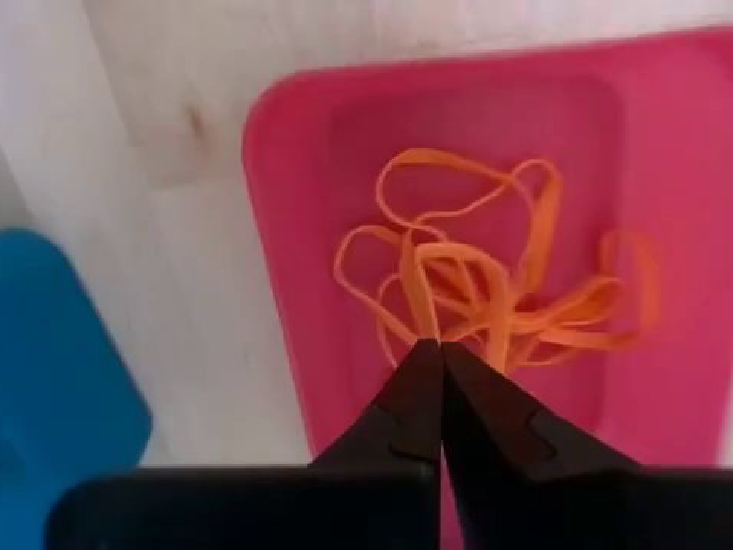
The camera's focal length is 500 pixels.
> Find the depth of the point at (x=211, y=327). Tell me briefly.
That's 8.2 inches.
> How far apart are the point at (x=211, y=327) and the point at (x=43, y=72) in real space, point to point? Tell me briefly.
It comes to 4.2 inches.
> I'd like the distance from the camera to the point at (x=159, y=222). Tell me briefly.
I'd say 7.6 inches.
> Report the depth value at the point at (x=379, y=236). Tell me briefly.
The point at (x=379, y=236) sits about 7.4 inches away.
